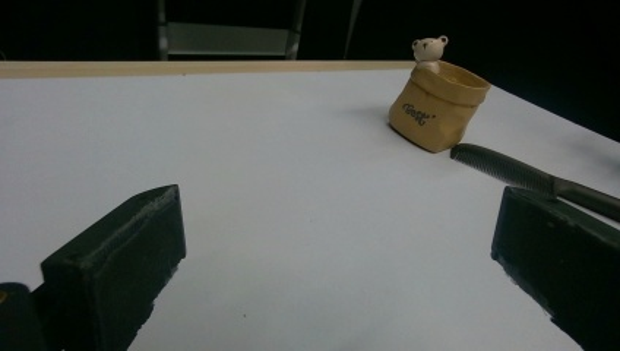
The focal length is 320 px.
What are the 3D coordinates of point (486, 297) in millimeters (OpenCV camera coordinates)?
(114, 79, 205)

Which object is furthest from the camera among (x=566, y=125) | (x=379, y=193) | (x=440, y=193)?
(x=566, y=125)

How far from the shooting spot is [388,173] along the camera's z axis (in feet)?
0.970

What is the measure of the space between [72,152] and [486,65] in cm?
146.2

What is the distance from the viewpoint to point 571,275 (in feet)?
0.225

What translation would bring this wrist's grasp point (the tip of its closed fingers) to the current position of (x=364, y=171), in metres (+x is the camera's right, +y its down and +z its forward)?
(0.040, -0.011, 0.175)

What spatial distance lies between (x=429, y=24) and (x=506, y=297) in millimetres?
1556

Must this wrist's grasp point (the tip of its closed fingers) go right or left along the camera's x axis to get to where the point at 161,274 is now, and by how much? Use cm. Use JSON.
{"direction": "left", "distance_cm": 4.5}

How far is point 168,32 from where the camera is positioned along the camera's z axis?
1496 mm

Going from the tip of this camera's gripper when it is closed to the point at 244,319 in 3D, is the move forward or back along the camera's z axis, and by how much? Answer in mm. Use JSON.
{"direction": "forward", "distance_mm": 46}

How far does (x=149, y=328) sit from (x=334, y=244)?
114mm

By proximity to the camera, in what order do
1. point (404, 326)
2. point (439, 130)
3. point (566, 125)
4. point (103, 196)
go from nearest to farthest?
point (404, 326), point (103, 196), point (439, 130), point (566, 125)

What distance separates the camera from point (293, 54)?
6.150 ft

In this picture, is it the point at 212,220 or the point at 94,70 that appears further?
the point at 94,70

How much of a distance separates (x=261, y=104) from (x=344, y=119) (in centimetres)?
9.5

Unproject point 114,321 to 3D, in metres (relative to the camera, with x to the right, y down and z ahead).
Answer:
(-0.036, 0.027, 0.058)

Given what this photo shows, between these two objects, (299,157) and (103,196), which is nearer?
(103,196)

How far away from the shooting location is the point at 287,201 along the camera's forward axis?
9.27 inches

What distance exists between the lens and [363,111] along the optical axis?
39.1cm

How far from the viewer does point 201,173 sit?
0.783 feet

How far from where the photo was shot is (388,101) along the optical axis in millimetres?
436

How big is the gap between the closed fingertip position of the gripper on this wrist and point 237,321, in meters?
0.091

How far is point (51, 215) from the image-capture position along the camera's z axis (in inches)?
7.15

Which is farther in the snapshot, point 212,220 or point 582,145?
point 582,145

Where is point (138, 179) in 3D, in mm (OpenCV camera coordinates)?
(-119, 2, 219)

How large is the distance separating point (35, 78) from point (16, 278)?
0.239 meters

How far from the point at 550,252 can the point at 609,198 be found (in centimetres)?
34.6
